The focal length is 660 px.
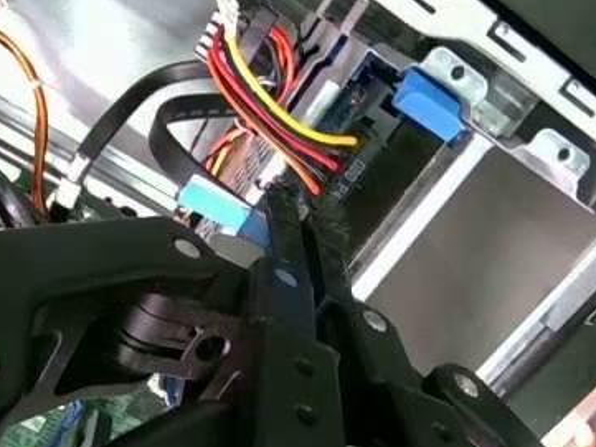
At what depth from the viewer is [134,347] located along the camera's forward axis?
0.347 ft

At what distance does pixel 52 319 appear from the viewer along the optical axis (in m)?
0.087

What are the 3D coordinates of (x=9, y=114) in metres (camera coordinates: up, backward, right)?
(0.051, -0.301, -0.135)

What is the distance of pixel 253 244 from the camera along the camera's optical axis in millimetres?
143

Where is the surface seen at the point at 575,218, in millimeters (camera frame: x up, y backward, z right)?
(1, -212, 86)

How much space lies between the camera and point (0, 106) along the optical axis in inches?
11.82

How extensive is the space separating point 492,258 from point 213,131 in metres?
0.135

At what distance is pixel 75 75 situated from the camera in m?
0.302

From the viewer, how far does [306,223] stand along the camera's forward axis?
159 mm

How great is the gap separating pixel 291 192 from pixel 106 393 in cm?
7.2

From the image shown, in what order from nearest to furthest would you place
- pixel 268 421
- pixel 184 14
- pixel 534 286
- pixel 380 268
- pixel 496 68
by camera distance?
pixel 268 421 → pixel 496 68 → pixel 380 268 → pixel 534 286 → pixel 184 14

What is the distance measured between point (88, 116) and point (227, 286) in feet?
0.718

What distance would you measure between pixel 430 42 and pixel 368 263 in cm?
5.9

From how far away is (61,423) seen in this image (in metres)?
0.349

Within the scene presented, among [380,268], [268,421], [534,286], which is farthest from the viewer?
[534,286]

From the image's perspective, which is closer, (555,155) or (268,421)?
(268,421)

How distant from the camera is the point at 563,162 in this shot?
172mm

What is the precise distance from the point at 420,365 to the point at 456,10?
0.145m

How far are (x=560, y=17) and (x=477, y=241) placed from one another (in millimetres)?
127

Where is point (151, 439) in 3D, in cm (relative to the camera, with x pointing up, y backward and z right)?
(-2.6, -7.5, -1.7)

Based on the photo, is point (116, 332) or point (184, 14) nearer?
point (116, 332)

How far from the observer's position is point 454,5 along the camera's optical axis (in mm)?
145

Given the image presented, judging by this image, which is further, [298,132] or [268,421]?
[298,132]
